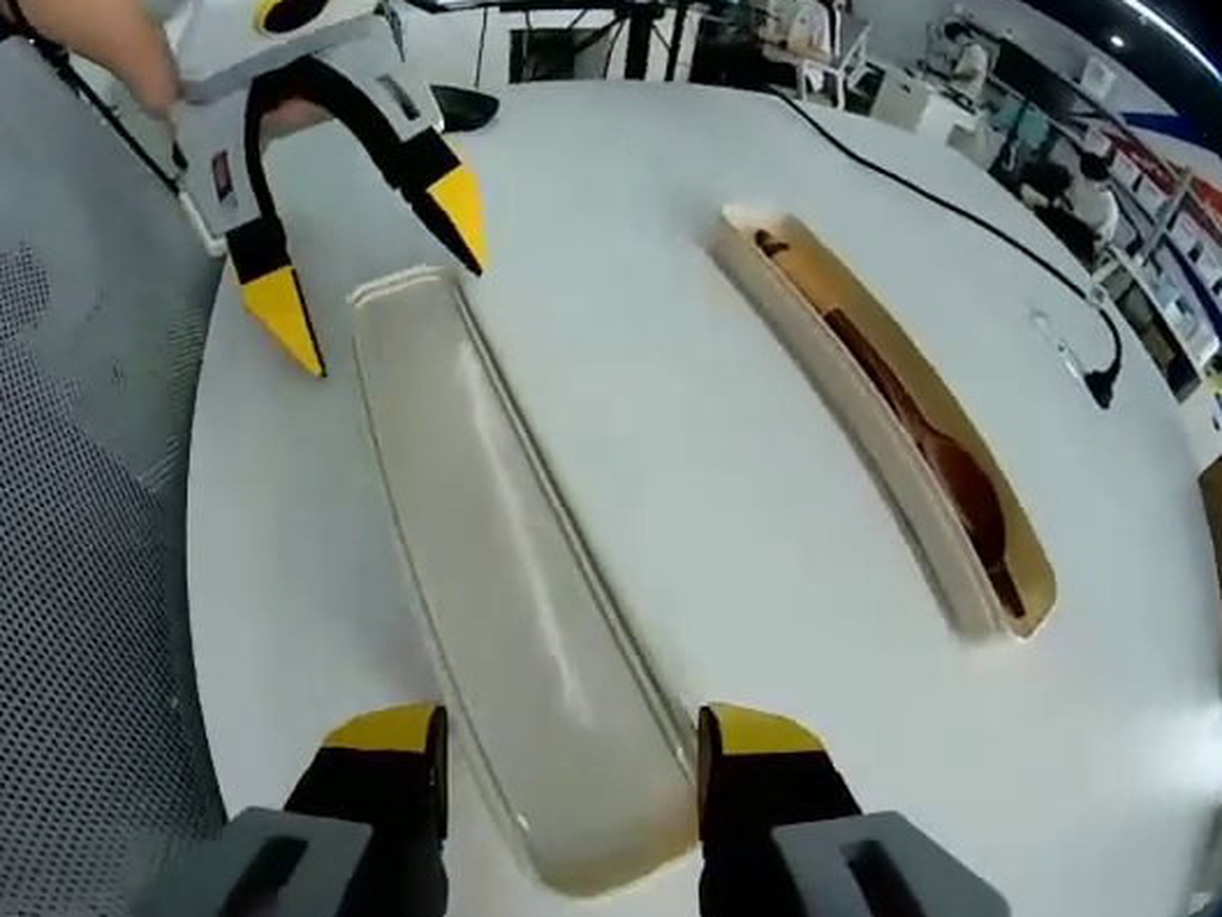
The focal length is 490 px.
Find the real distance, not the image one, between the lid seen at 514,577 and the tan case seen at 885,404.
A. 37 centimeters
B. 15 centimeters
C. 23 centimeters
B. 15 centimeters
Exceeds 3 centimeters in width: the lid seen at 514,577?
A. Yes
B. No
A. Yes
